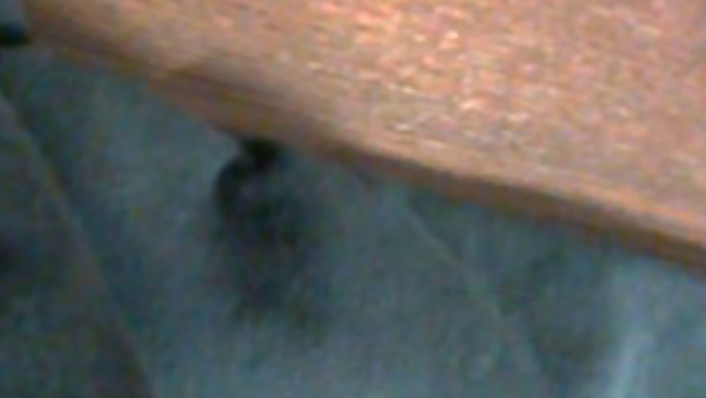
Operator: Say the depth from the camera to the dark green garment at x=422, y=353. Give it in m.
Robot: 0.171 m.
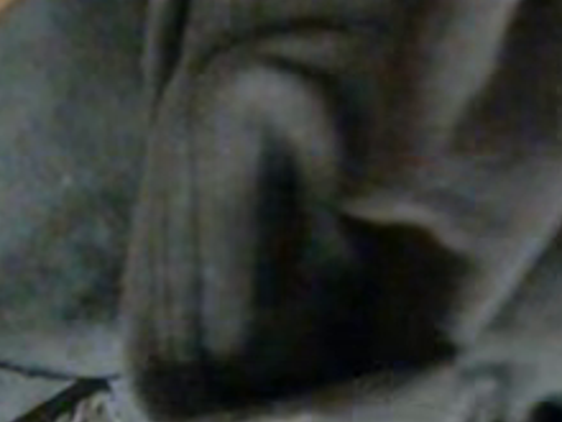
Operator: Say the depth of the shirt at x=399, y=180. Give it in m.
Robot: 0.149 m.
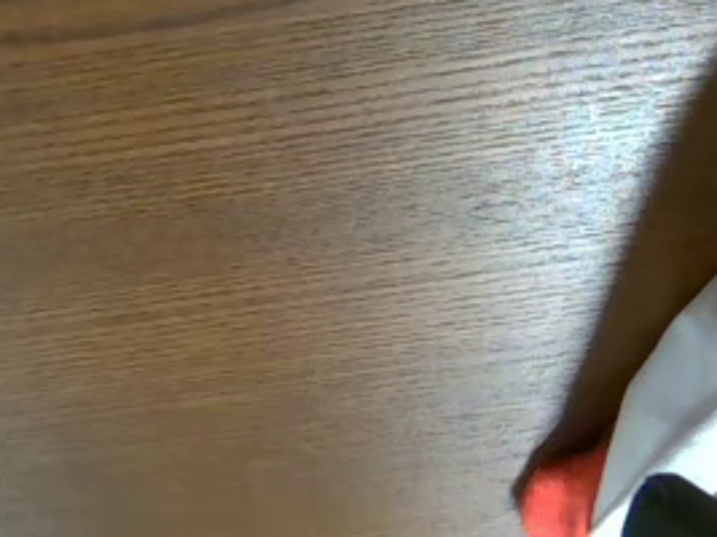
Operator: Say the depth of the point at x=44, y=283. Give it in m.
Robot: 0.193 m.
